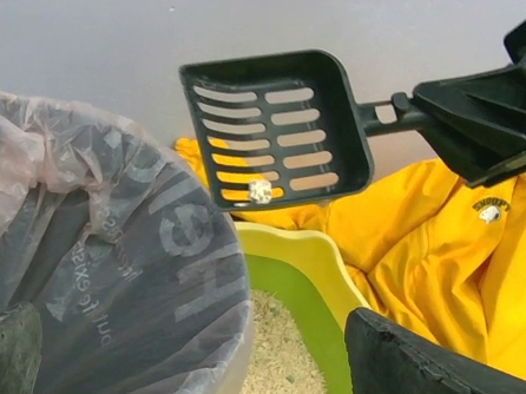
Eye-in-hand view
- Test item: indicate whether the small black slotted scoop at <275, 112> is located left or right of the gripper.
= right
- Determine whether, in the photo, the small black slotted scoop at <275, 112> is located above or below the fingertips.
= above
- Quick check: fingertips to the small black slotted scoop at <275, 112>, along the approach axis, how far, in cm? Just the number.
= 19.6
